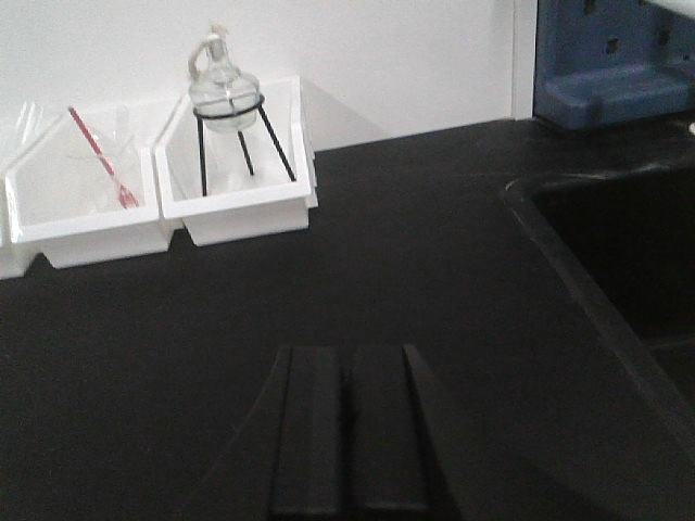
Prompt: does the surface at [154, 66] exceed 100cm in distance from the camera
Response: Nope.

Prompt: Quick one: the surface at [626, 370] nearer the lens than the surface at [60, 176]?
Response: Yep.

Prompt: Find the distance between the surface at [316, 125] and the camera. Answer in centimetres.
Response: 76.8

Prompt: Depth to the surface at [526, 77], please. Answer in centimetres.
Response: 74.9

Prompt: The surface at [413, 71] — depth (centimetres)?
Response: 73.9

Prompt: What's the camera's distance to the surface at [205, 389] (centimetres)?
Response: 43.0

